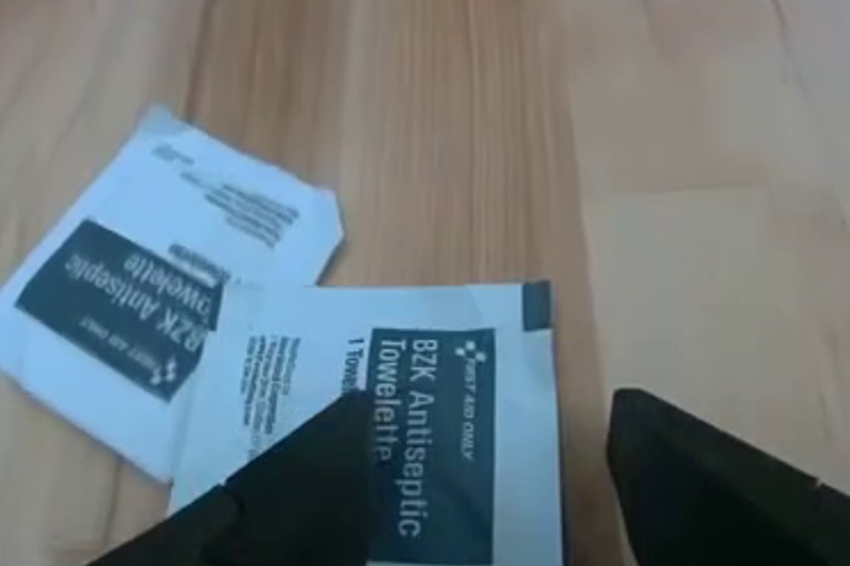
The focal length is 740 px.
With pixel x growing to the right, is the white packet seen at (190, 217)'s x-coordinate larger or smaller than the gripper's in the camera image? Smaller
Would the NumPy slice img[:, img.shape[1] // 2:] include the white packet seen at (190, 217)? No
